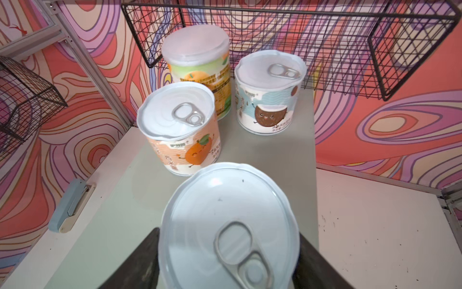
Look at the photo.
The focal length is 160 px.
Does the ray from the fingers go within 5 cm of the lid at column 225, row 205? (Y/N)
Y.
